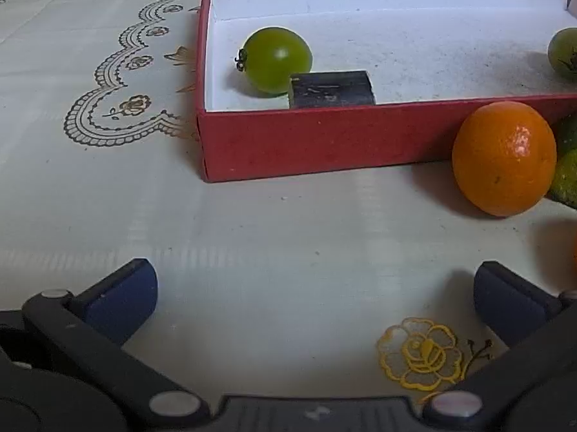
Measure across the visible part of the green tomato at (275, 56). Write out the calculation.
True span ≈ 3.4 cm
Opposite edges: (249, 83), (297, 35)
Apparent span = √((297 - 249)² + (83 - 35)²) = 68 px
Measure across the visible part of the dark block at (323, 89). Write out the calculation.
True span ≈ 3.3 cm
Opposite edges: (289, 91), (371, 87)
Apparent span = √((371 - 289)² + (91 - 87)²) = 82 px
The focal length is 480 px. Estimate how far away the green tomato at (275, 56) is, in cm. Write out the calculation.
Distance = focal length × true span / apparent span = 480 × 3.4 / 68 = 24.0 cm
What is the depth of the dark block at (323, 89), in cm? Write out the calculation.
Distance = focal length × true span / apparent span = 480 × 3.3 / 82 = 19.3 cm
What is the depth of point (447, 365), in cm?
12.7
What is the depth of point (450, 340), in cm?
13.4
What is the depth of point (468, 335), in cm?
13.5
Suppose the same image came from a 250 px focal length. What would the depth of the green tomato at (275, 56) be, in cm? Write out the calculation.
Distance = focal length × true span / apparent span = 250 × 3.4 / 68 = 12.5 cm
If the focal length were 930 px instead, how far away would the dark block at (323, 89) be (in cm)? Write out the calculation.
Distance = focal length × true span / apparent span = 930 × 3.3 / 82 = 37.4 cm
